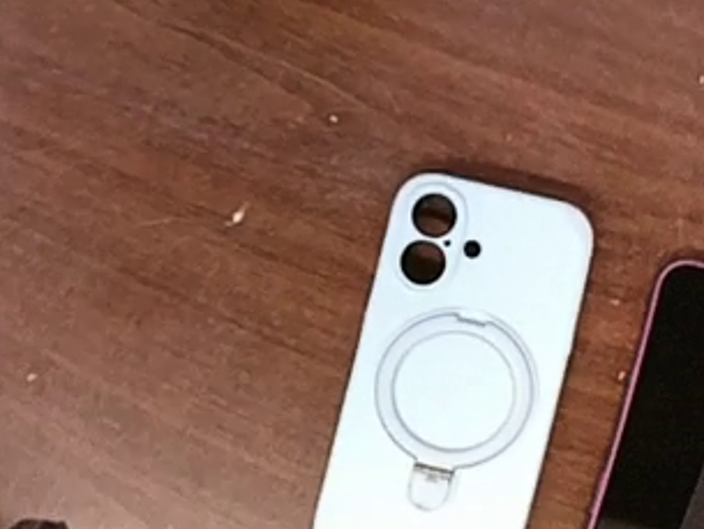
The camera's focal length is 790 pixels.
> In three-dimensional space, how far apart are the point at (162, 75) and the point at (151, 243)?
about 0.070 metres
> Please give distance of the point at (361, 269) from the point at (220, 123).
about 0.082 metres
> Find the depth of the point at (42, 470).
about 0.308 metres
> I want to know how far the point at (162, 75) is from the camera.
about 0.314 metres
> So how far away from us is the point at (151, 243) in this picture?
about 0.309 metres
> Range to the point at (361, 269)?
about 0.299 metres
